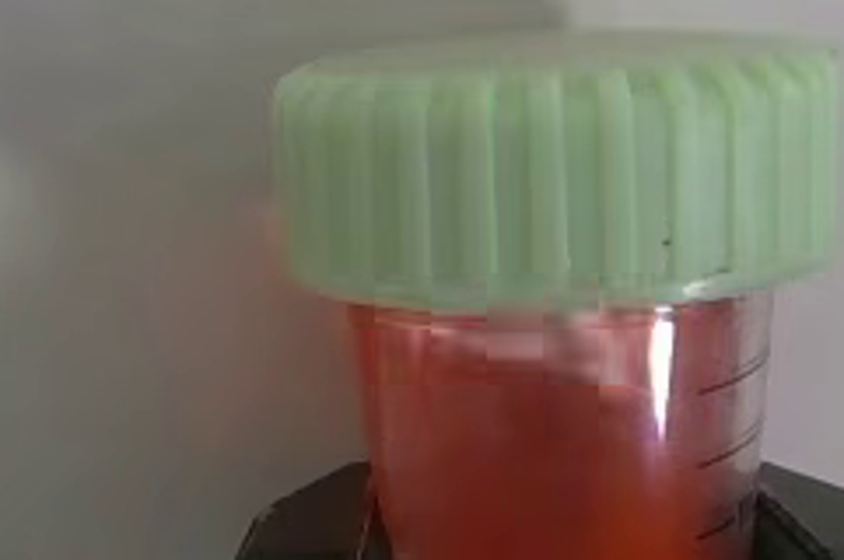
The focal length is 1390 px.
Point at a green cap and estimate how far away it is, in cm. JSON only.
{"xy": [513, 173], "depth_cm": 7.5}
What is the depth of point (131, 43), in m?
0.095
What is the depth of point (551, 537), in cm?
8.3
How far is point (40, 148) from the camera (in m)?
0.096
